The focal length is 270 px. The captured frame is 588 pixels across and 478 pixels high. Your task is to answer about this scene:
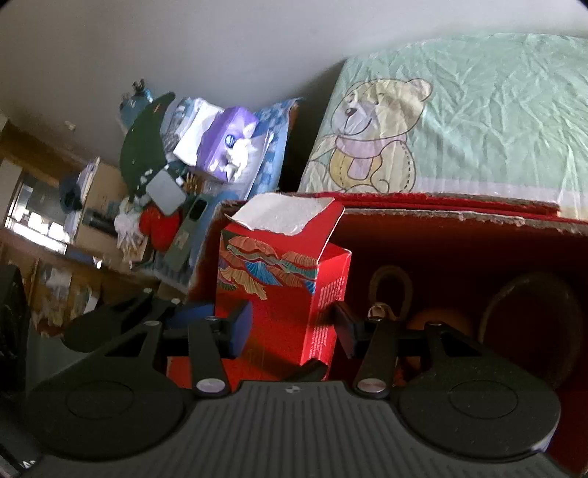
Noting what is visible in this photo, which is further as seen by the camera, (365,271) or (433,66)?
(433,66)

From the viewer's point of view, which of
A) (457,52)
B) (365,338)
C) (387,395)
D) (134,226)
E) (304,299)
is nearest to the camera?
(387,395)

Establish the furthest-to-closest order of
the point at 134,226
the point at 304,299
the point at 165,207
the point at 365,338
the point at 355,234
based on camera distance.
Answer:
the point at 134,226 > the point at 165,207 > the point at 355,234 > the point at 304,299 > the point at 365,338

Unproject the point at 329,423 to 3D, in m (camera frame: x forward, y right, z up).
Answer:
(0.045, 0.007, -0.036)

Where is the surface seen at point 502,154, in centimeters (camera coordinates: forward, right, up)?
(21.6, 21.8, 8.8)

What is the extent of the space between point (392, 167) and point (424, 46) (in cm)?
25.4

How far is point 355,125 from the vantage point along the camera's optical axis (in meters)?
0.360

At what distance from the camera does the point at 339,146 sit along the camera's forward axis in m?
0.364

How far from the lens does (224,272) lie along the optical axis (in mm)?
162

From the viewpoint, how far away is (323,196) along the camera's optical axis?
6.09 inches

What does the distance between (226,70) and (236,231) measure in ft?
1.958

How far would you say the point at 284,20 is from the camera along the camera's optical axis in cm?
39.4

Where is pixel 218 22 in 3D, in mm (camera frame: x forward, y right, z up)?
(424, -158, 449)

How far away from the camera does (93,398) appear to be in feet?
0.135

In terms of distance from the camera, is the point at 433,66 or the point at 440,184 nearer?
the point at 440,184

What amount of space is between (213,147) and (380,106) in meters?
0.321

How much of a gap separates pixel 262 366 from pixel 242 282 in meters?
0.049

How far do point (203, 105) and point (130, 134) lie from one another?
0.216m

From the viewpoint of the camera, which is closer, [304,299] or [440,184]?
[304,299]

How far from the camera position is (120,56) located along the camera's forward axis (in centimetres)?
54.6

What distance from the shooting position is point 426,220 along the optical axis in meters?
0.127

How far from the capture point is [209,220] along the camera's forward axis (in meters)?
0.470

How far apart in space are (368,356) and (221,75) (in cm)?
71.6
